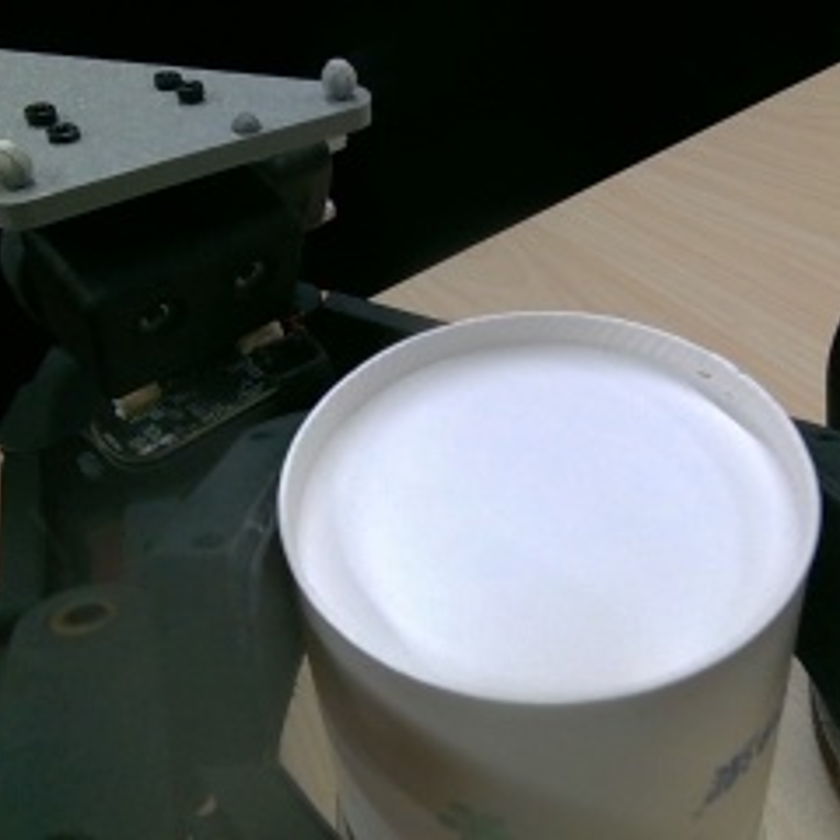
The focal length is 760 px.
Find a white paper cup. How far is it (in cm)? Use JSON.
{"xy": [547, 491], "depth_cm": 8.0}
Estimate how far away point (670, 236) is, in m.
0.434
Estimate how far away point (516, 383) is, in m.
0.090
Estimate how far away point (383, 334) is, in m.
0.165
